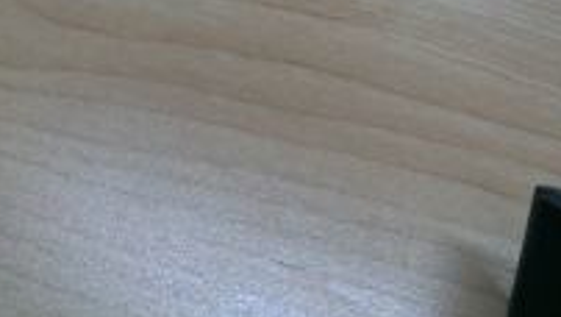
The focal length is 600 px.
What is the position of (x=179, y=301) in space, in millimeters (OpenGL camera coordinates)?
(-17, -24, -101)

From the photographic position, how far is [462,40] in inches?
5.37

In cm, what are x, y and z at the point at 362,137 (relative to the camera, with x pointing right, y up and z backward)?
(1.5, 0.4, -12.2)

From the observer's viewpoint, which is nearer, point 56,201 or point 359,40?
point 56,201

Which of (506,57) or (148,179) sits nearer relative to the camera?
(148,179)

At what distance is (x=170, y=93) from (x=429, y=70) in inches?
2.08

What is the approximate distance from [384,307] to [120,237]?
0.047 m

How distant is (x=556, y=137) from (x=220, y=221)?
2.68 inches

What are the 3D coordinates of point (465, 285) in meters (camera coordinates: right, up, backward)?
(0.031, -0.022, -0.113)

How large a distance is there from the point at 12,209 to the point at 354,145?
0.215 ft

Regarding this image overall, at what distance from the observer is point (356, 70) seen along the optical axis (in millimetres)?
128

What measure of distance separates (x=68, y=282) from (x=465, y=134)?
8.0 cm

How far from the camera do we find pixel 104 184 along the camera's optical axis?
0.108 meters

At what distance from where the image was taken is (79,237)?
0.103 m

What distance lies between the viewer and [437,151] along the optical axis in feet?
0.404

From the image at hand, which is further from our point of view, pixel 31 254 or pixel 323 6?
pixel 323 6

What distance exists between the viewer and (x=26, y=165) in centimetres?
10.6

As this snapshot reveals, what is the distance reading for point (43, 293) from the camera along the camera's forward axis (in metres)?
0.097

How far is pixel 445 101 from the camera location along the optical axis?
0.129m

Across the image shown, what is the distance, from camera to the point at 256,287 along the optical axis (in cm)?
10.5
